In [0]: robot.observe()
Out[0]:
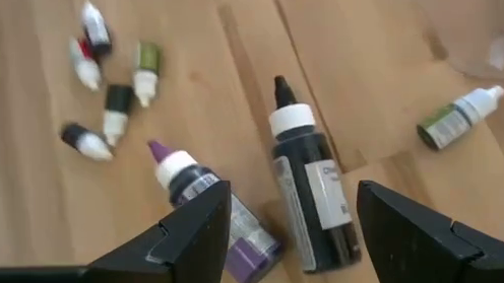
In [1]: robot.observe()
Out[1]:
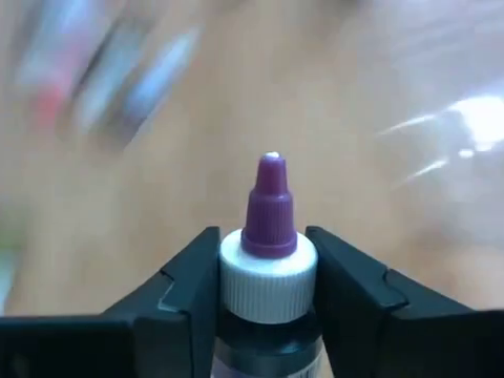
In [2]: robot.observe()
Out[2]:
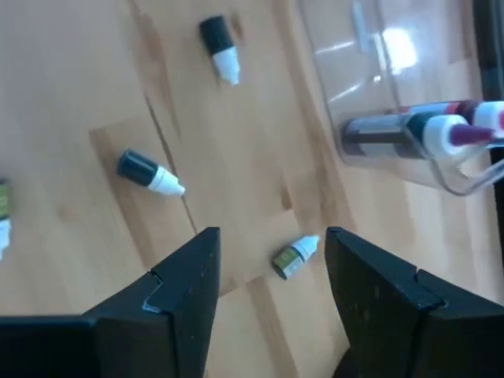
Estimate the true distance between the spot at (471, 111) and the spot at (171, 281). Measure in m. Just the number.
0.274

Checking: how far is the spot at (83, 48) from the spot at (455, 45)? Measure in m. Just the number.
0.360

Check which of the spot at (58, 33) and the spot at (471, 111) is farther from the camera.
spot at (471, 111)

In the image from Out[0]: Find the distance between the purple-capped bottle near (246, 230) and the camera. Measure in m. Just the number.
0.204

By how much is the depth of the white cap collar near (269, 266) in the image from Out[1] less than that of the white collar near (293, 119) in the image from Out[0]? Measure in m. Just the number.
0.114

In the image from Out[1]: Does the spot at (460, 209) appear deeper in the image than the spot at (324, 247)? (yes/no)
Yes.

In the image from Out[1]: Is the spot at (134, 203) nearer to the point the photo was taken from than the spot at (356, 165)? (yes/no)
Yes.

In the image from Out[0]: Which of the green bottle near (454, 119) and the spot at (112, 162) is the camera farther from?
spot at (112, 162)

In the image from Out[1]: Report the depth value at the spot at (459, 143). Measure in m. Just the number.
0.247

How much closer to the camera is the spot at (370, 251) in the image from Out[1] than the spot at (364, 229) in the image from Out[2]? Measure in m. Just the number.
0.119

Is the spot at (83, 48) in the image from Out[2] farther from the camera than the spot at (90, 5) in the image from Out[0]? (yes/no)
No.

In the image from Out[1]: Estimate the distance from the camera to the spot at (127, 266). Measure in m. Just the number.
0.186

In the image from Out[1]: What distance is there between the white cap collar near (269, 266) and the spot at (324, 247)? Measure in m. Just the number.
0.017

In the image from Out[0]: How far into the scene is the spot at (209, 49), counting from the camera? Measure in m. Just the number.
0.258

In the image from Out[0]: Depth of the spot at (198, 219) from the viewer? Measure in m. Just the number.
0.078

